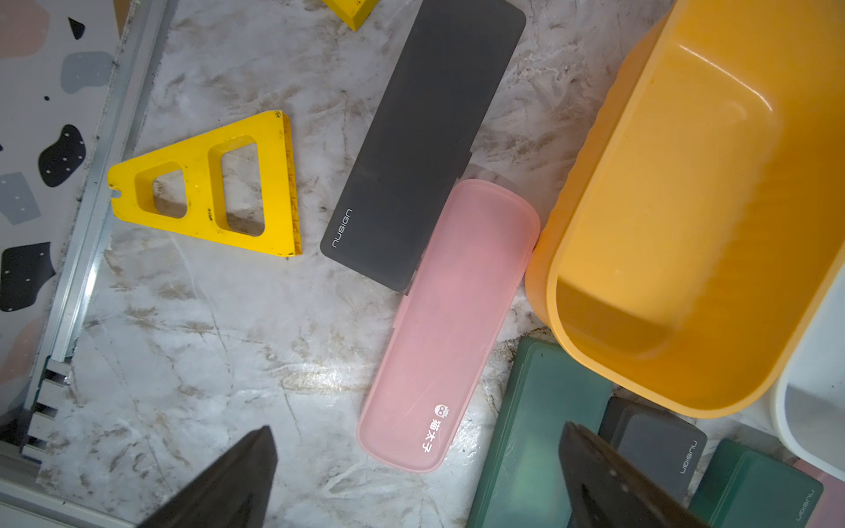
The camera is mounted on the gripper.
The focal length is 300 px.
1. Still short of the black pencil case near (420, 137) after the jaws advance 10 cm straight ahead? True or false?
True
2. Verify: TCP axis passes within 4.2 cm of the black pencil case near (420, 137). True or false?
False
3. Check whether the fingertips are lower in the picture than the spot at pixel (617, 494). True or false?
False
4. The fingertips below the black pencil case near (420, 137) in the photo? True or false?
True
